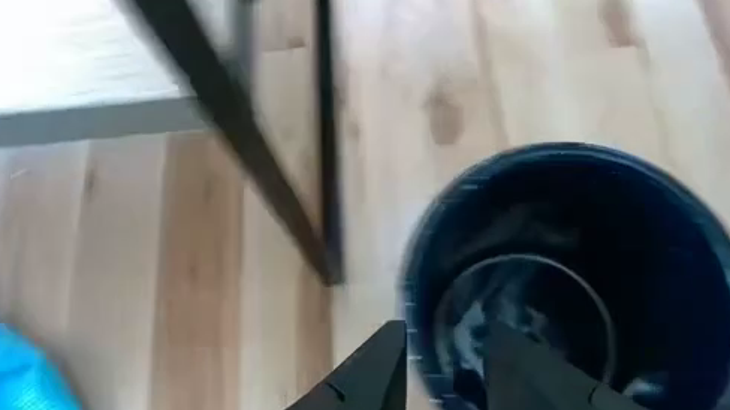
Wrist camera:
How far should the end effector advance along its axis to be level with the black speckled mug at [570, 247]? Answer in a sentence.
In the pointing direction, the distance still to close between the jaws and the black speckled mug at [570, 247] is 9.5cm.
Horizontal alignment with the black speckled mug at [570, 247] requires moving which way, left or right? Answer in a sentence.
The lateral correction needed for the black speckled mug at [570, 247] is to the right.
